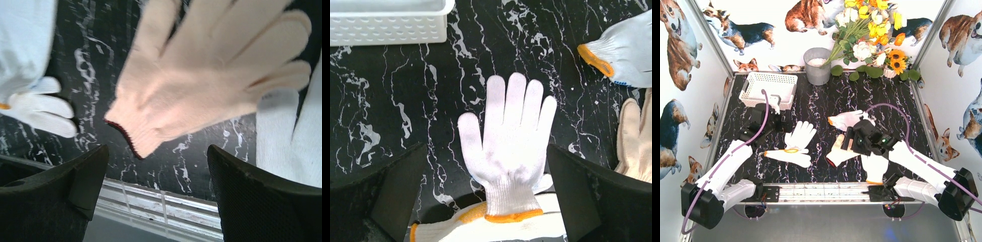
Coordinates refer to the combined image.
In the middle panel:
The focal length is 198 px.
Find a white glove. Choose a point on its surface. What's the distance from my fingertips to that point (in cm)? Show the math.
Where the fingertips would meet: pixel (486, 147), depth ≈ 14.9 cm
White glove: pixel (511, 135), depth ≈ 30.3 cm
Forward = object depth - fingertip depth = 30.3 - 14.9 = 15.4 cm
Right of the fingertips ≈ 3.8 cm
Down from the fingertips ≈ 0.1 cm
Distance = sqrt(forward^2 + right^2 + down^2) = sqrt(15.4^2 + 3.8^2 + 0.1^2) = 15.9 cm
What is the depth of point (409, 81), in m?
0.29
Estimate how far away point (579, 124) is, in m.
0.33
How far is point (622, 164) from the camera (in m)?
0.32
